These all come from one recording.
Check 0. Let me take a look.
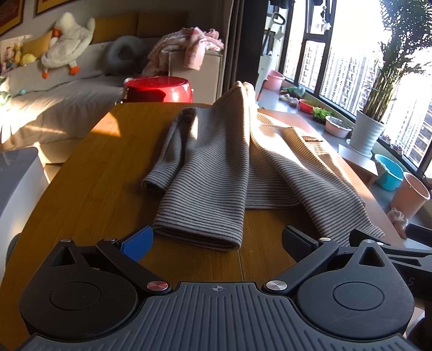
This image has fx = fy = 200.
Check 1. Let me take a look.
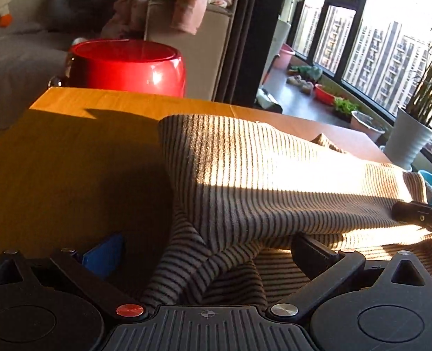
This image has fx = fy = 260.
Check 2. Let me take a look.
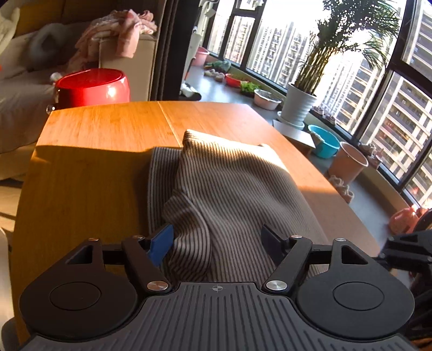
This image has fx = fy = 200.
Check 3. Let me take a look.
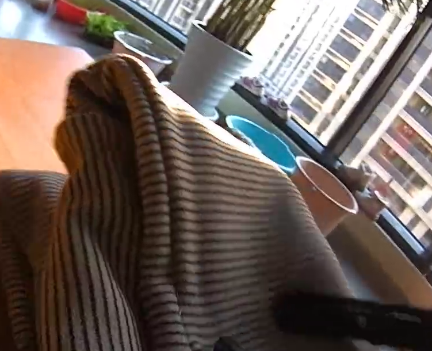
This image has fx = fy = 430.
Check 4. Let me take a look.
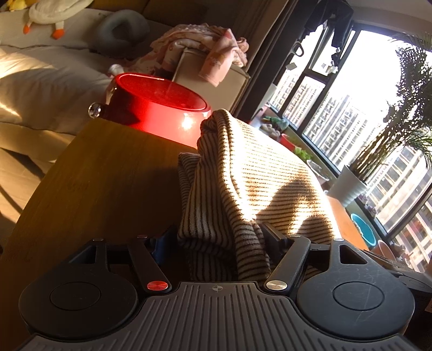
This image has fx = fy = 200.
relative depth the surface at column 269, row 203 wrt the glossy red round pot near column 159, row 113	-6.3 inches.
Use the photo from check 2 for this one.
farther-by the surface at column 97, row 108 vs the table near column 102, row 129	2.0 inches.
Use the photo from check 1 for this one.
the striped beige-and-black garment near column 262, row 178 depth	6.4 inches.
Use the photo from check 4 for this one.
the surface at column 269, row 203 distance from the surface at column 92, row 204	5.7 inches.
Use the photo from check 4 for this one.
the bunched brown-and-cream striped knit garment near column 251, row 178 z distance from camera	5.9 inches.
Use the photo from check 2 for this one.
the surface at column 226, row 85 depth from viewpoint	98.2 inches.
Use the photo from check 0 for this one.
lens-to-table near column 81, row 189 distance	8.8 inches.
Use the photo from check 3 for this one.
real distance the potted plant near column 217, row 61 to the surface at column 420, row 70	35.9 inches.
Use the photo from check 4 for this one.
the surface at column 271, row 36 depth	26.8 inches.
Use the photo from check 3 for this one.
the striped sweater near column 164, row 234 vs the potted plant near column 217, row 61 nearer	The striped sweater.
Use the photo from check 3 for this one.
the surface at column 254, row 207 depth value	7.0 inches.
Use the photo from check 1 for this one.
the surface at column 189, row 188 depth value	5.8 inches.
